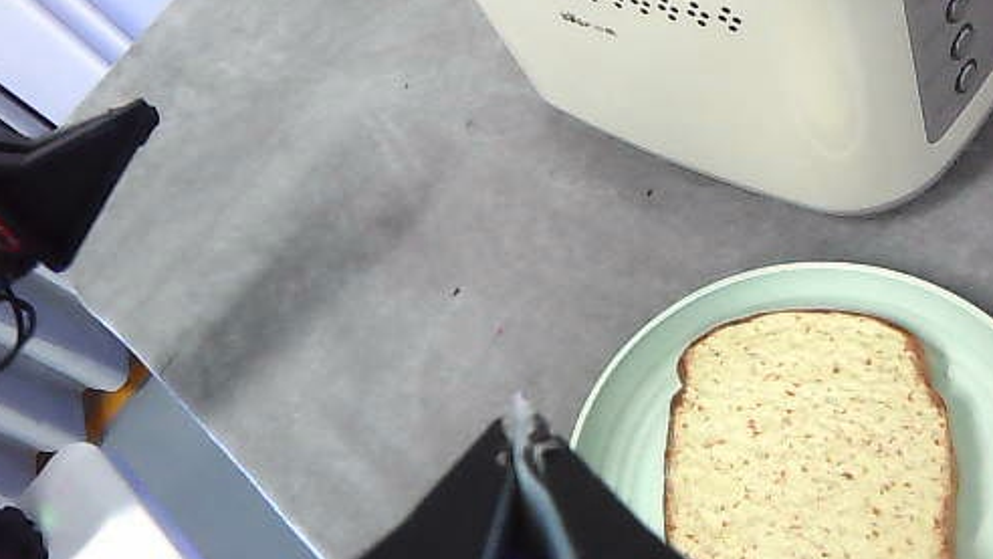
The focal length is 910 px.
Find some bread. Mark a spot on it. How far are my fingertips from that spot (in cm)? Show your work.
Where the fingertips would meet: pixel (528, 484), depth ≈ 12.3 cm
Bread: pixel (812, 475), depth ≈ 36.0 cm
Forward = object depth − fingertip depth = 36.0 − 12.3 = 23.7 cm
Right of the fingertips ≈ 11.4 cm
Down from the fingertips ≈ 5.3 cm
Distance = √(forward² + right² + down²) = √(23.7² + 11.4² + 5.3²) = 26.8 cm
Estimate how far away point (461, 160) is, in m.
0.566
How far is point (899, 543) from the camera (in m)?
0.334
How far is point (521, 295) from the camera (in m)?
0.493
